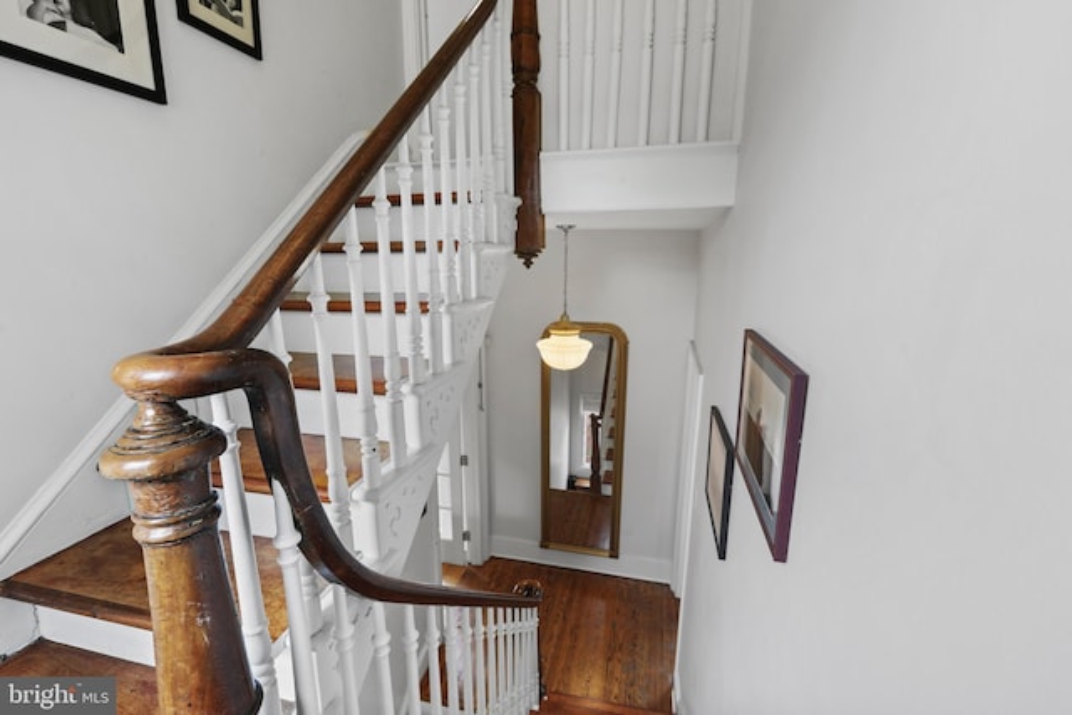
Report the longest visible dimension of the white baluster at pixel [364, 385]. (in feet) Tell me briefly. The maximum extent of the white baluster at pixel [364, 385] is roughly 2.5 feet.
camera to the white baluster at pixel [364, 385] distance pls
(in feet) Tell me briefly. Looking through the camera, the white baluster at pixel [364, 385] is about 4.2 feet away.
